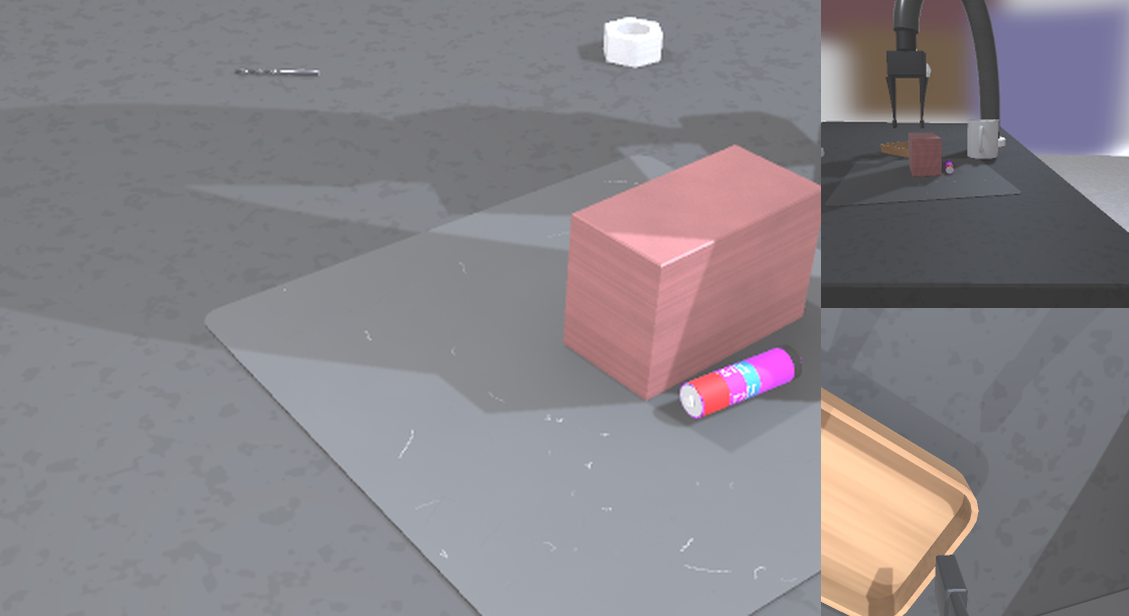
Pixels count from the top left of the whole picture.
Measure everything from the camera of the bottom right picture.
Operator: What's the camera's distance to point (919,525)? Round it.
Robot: 0.21 metres
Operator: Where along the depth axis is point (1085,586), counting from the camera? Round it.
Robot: 0.25 metres
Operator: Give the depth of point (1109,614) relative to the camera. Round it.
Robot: 0.26 metres
